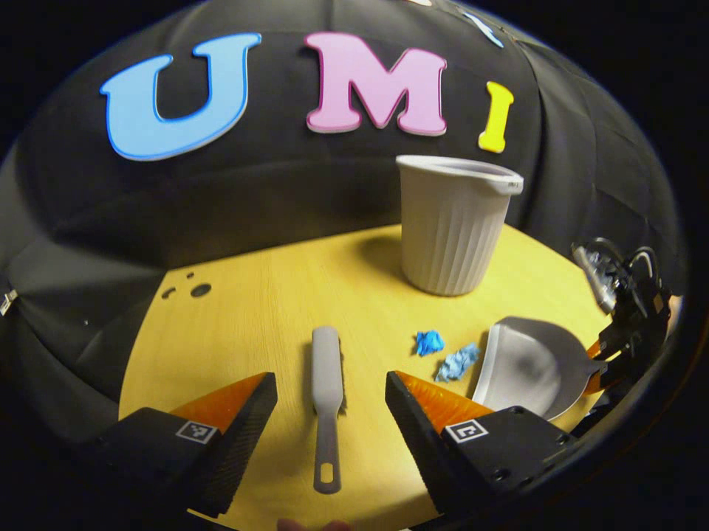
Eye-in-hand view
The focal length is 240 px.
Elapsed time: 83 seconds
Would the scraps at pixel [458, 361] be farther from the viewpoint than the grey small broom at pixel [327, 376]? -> yes
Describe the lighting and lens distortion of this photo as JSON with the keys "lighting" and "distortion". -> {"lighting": "bright on the tabletop, with dark edges around the frame", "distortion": "strong fisheye curvature"}
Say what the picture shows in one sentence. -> The picture shows a gripper's view of a yellow table set with a small brush, a dustpan, blue scraps and a bin, in front of a black backdrop with the letters UMI.
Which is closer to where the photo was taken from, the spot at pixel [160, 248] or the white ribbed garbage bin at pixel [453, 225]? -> the white ribbed garbage bin at pixel [453, 225]
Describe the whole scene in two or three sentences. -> A wide-angle view shows a yellow wooden tabletop with a grey handled brush, a grey dustpan, two crumpled blue scraps and a pale ribbed bin. Behind it, a black padded surface carries colourful letters spelling UMI. The gripper's orange and black fingers reach in from the bottom, and another dark device holds the dustpan at the right.
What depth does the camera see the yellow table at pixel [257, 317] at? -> 346 millimeters
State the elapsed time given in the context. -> The elapsed time is 83 seconds.
